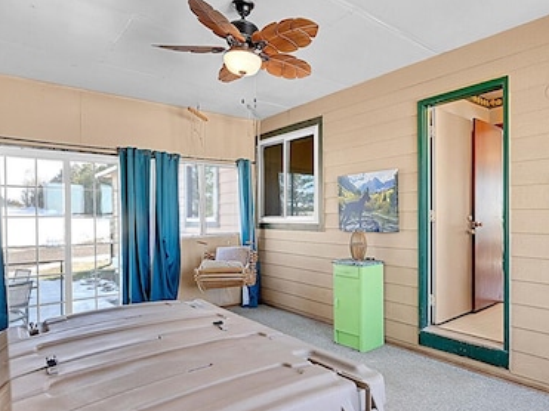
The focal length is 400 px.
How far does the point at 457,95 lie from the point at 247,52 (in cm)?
186

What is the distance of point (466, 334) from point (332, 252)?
175cm

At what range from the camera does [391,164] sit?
387 cm

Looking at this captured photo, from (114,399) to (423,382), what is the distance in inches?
102

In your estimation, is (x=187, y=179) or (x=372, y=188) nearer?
(x=372, y=188)

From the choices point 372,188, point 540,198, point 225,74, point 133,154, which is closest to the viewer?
point 540,198

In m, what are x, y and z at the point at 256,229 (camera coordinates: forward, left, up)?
(5.83, 0.21, -0.36)

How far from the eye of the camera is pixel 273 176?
5700mm

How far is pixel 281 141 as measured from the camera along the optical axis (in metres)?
5.48

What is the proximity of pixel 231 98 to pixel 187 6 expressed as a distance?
6.62 feet

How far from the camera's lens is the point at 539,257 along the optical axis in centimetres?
263

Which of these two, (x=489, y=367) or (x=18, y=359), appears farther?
(x=489, y=367)

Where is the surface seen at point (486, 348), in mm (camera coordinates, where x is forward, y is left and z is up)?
(2962, -1722, -1160)

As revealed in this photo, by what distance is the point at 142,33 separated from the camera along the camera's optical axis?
10.7 ft

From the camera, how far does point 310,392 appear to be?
3.33 feet

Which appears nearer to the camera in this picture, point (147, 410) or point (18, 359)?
point (147, 410)

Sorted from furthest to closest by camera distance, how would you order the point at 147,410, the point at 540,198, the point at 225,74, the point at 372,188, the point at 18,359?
the point at 372,188 > the point at 225,74 > the point at 540,198 > the point at 18,359 > the point at 147,410

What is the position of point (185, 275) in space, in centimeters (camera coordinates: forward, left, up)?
(523, 109, -91)

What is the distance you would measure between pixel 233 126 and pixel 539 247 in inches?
163

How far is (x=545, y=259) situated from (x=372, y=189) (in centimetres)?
179

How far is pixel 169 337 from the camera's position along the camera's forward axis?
4.91ft

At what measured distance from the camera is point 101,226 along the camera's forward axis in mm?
4852

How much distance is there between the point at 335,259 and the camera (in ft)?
14.7
